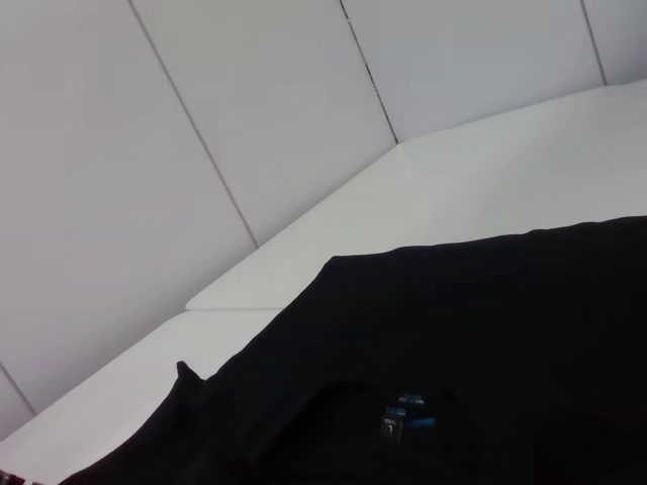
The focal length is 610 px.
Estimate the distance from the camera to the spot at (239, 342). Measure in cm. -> approx. 65.0 centimeters
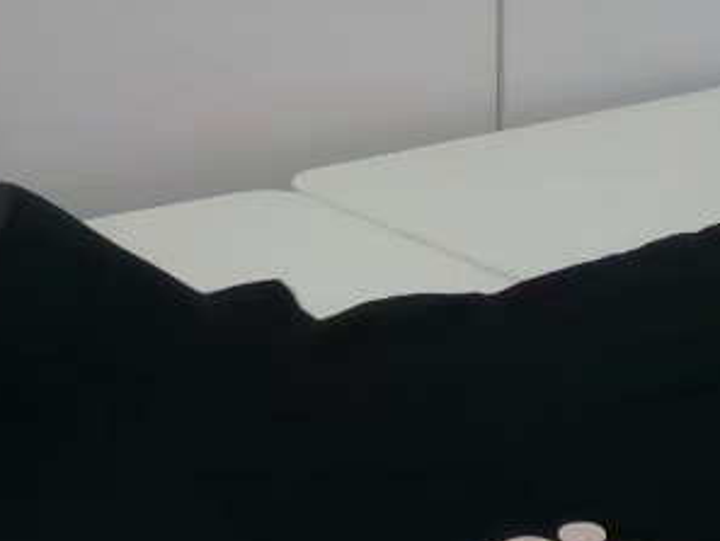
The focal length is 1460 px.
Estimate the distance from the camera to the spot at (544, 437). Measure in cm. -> approx. 49.9 centimeters
